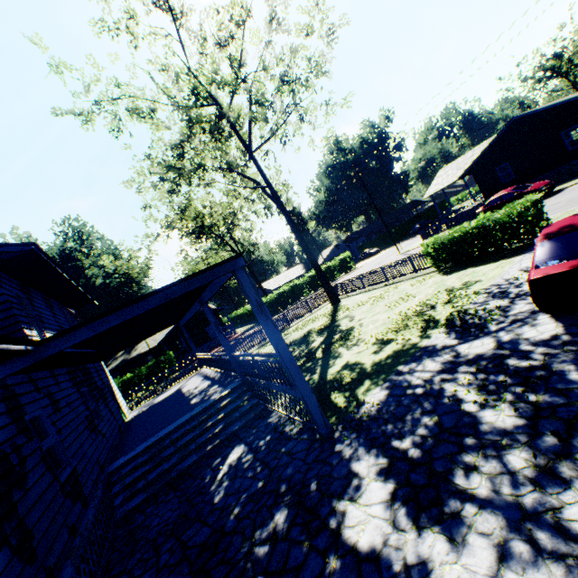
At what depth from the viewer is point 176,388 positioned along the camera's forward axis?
1698 cm

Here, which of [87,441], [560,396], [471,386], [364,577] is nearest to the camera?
[364,577]

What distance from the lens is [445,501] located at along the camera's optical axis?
370cm

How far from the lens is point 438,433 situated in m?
4.86

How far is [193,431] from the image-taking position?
9.12 meters

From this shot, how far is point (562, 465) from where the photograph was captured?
340 cm

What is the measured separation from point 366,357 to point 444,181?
3107cm

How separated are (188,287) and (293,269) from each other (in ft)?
198

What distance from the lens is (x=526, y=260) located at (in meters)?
10.5

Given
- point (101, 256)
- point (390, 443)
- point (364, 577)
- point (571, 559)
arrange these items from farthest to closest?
point (101, 256) → point (390, 443) → point (364, 577) → point (571, 559)

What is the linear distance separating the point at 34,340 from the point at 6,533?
8.58 feet

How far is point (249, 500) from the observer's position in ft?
18.7

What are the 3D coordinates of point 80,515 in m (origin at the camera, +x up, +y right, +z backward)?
(-4.73, -4.35, -6.04)

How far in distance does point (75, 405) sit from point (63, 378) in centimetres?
101

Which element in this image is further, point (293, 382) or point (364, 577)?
point (293, 382)

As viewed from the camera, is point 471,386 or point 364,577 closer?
point 364,577

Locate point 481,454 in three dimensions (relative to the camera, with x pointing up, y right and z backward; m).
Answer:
(-2.33, 2.71, -4.07)

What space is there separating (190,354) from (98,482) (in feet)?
119

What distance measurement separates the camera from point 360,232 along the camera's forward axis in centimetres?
7381

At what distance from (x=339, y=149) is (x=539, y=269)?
81.6 meters

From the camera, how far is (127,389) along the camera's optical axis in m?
32.6

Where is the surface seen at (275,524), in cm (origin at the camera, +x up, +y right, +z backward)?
(-390, -23, -479)

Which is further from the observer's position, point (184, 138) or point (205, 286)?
point (184, 138)
